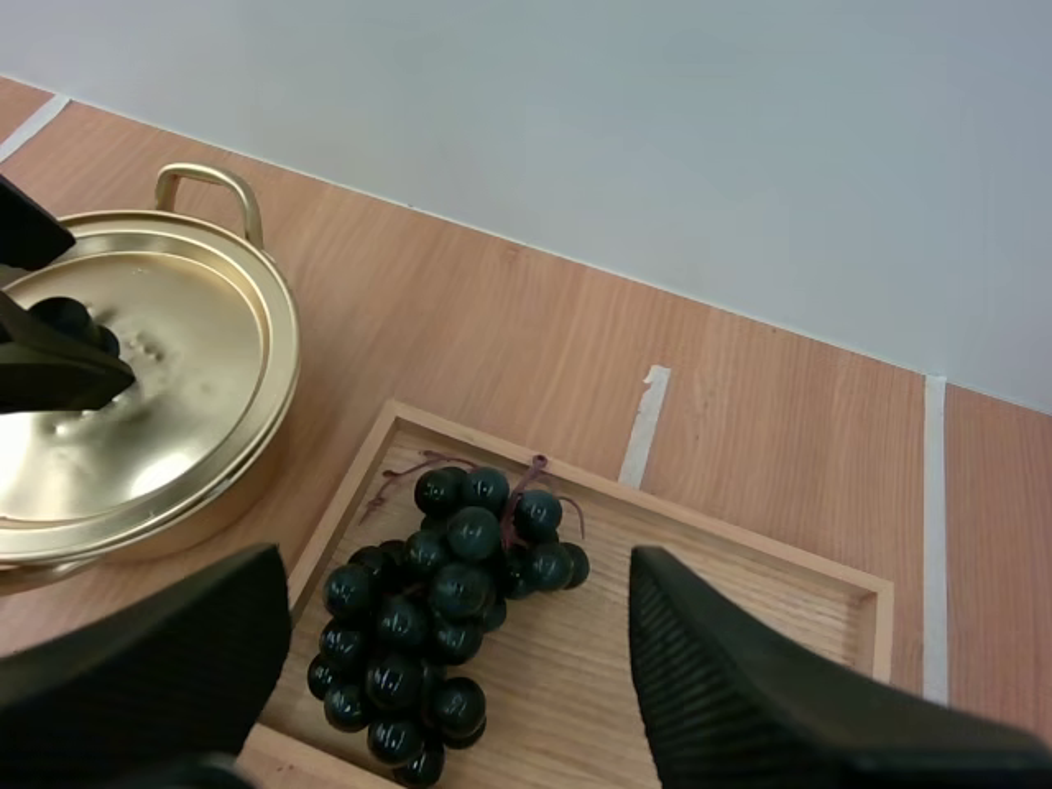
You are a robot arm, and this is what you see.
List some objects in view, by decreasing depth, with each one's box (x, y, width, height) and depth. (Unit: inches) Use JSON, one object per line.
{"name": "gold metal pot", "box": [0, 164, 299, 429], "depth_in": 11.1}
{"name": "wooden tray", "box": [261, 403, 632, 386], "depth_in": 10.8}
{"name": "dark grape bunch", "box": [307, 459, 283, 328], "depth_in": 9.6}

